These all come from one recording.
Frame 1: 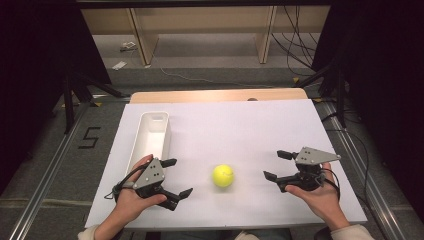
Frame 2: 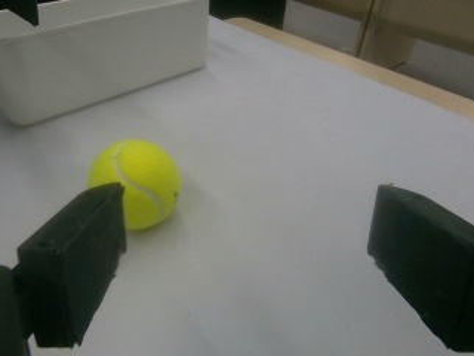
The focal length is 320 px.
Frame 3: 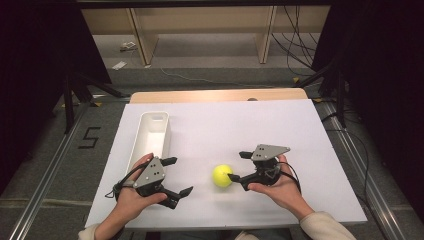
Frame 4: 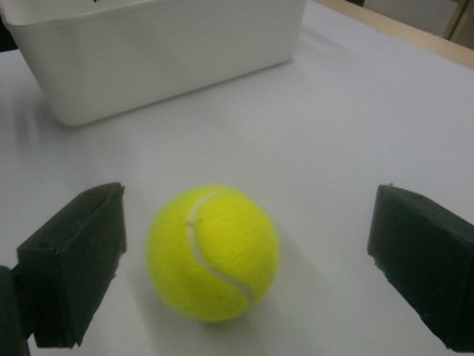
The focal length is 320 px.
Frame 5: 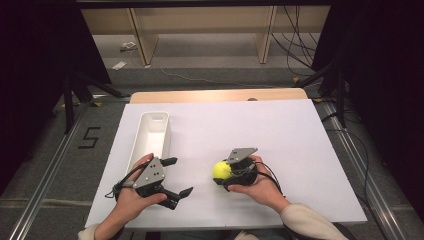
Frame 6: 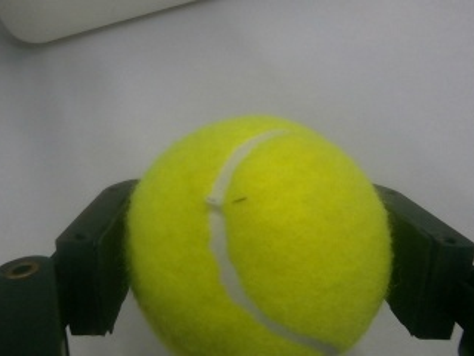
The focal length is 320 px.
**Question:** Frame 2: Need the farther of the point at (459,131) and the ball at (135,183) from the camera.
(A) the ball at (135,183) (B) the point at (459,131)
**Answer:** B

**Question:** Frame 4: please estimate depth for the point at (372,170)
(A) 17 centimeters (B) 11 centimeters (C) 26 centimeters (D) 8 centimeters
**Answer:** C

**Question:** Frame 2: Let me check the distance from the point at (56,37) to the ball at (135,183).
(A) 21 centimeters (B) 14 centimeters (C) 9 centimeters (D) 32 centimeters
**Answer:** A

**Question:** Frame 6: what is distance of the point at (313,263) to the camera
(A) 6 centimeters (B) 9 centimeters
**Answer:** A

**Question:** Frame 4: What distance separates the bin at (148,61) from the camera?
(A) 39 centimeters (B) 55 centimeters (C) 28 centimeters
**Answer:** C

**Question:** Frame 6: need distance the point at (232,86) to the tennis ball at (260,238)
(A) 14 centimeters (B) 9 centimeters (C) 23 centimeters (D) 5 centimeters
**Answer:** A

